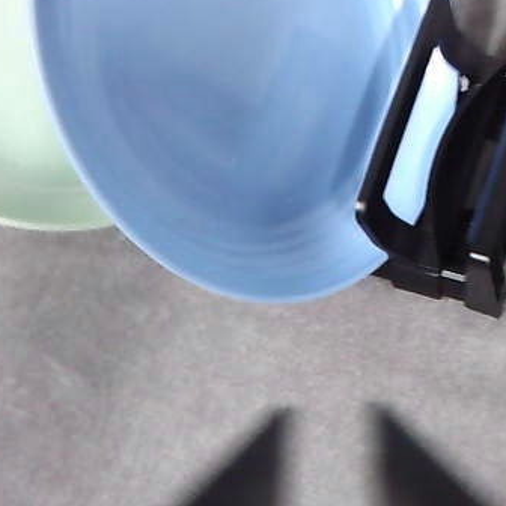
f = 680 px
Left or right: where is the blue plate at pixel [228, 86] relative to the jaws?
Pretty sure it's left.

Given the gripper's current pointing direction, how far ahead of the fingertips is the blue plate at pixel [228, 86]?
About 7.2 inches, forward only.

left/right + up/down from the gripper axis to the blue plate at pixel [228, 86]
Go 1.6 inches to the left and 1.5 inches up.

